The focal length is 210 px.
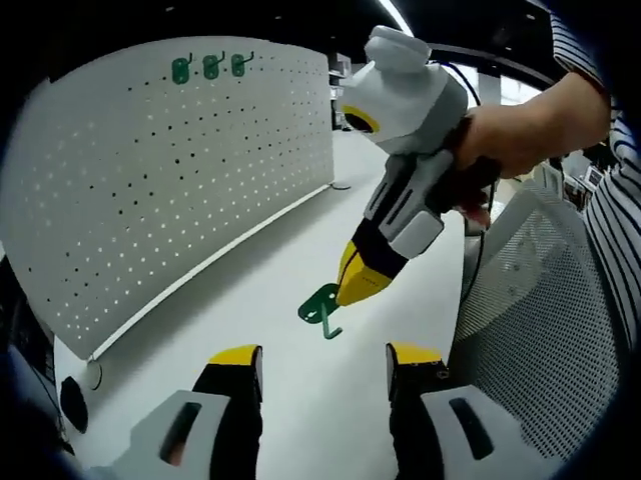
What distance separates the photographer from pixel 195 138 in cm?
23.7

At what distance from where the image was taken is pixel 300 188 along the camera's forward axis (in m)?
0.474

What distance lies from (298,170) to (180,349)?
40.8 centimetres

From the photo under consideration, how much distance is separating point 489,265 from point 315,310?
263mm

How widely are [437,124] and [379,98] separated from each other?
1.35 inches

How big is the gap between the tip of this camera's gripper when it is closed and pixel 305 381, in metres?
0.093

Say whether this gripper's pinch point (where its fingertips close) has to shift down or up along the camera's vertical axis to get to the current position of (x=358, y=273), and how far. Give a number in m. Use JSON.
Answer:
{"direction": "up", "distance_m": 0.033}

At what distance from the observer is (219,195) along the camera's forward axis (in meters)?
0.309

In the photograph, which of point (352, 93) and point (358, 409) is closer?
point (352, 93)

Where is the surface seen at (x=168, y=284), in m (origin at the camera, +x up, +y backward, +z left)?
(-0.060, -0.268, 0.242)

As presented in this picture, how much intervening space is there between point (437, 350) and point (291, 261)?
235 millimetres

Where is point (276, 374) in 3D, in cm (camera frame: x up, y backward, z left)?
(-12.7, -18.0, 4.5)

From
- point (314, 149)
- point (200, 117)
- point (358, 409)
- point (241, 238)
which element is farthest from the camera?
point (314, 149)

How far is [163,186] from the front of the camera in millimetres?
223

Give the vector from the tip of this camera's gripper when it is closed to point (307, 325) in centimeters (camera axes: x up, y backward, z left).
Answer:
(-3.9, -10.3, 1.4)

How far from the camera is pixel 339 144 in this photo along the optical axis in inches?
45.22

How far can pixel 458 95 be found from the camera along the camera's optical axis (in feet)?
0.265

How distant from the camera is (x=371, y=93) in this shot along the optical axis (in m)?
0.090

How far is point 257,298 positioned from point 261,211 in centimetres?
19.5

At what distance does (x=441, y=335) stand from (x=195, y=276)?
1.183ft

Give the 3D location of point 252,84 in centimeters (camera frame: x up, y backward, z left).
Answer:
(27.8, -27.0, 11.9)

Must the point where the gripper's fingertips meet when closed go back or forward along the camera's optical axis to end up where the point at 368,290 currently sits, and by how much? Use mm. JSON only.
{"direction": "forward", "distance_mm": 19}

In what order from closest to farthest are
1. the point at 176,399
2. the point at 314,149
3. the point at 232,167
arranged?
1. the point at 176,399
2. the point at 232,167
3. the point at 314,149

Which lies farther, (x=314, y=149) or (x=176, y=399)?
(x=314, y=149)

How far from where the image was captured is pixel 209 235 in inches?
12.41

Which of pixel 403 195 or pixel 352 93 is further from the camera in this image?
pixel 403 195

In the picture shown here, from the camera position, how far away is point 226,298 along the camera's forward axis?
265 millimetres
